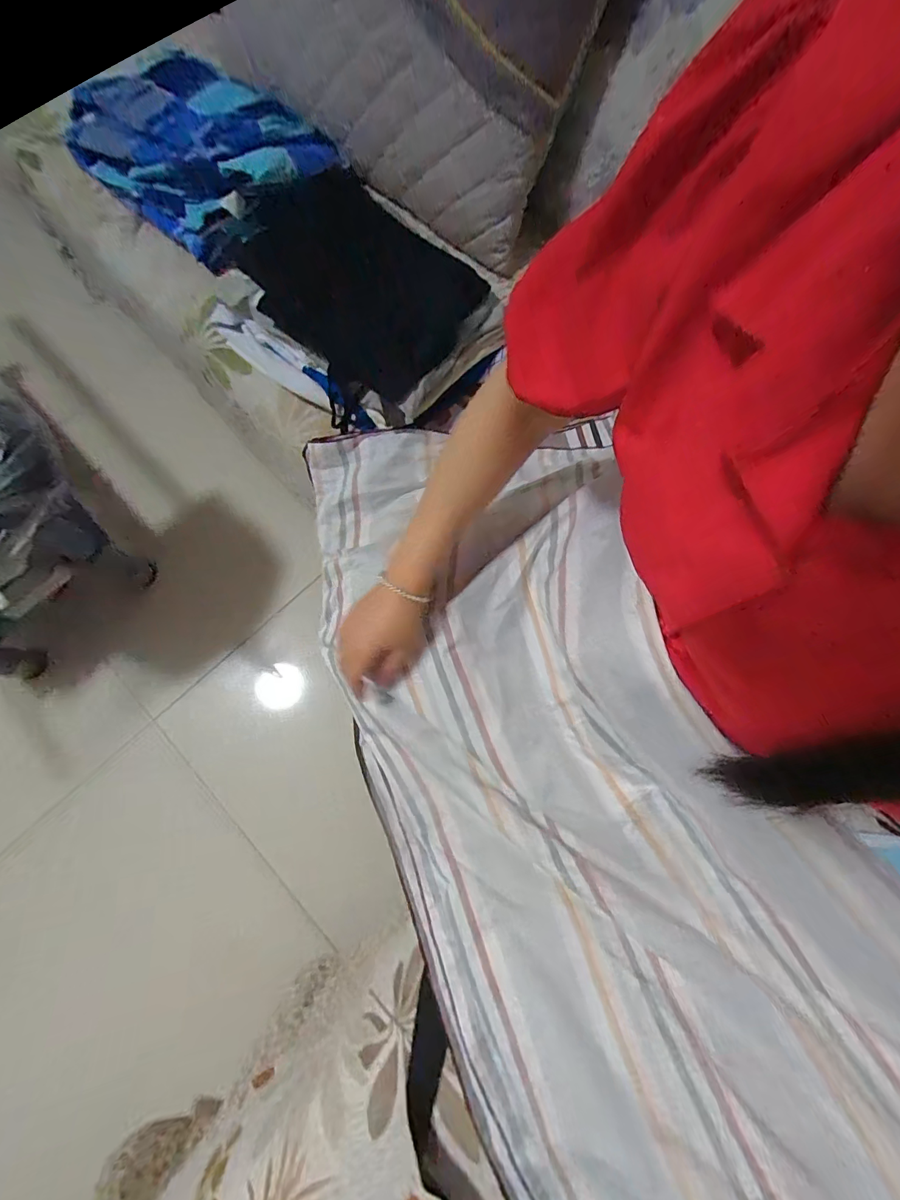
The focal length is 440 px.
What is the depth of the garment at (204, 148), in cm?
65.7
